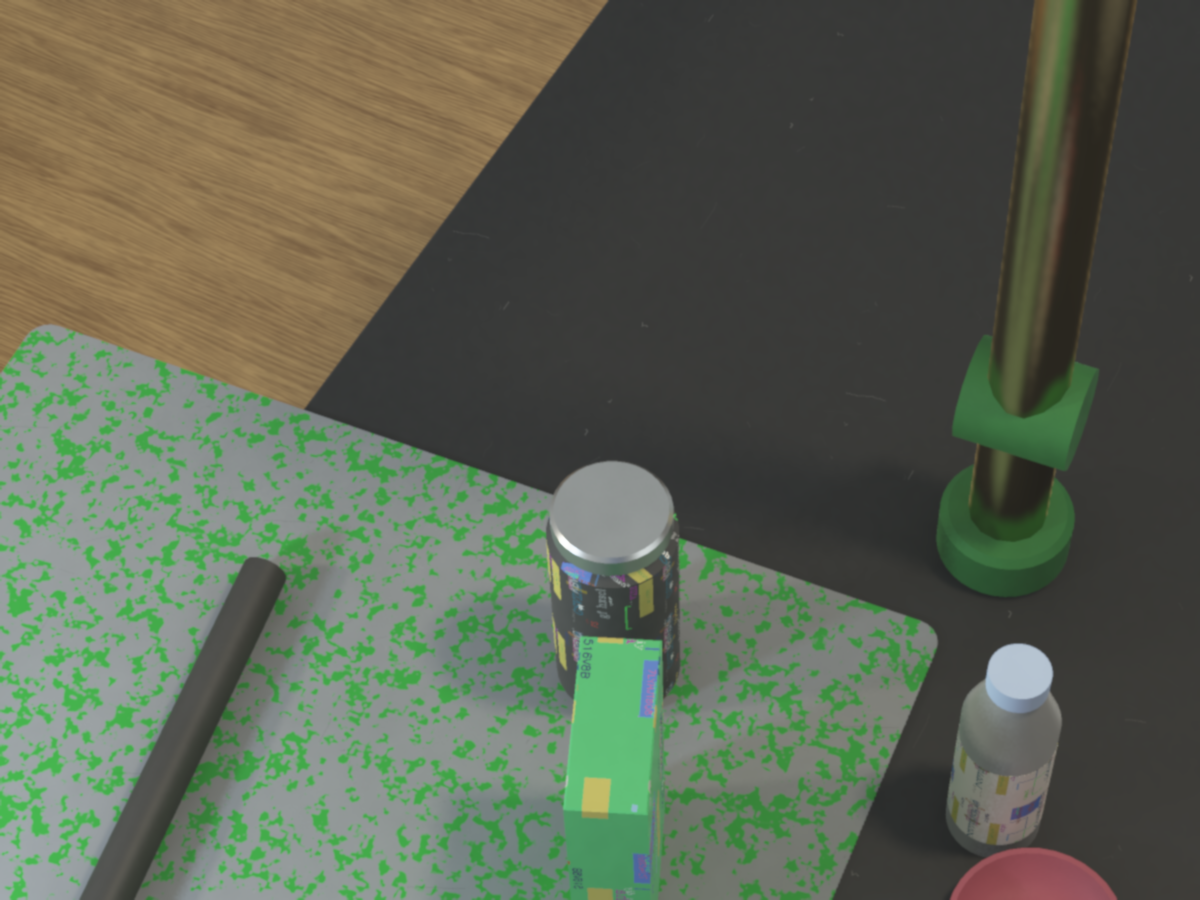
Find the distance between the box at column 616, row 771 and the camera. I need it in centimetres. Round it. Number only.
123
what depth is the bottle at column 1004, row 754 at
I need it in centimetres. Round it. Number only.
130
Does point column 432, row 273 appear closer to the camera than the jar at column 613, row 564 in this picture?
No.
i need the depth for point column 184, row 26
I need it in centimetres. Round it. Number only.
285
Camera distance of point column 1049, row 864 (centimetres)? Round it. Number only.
137
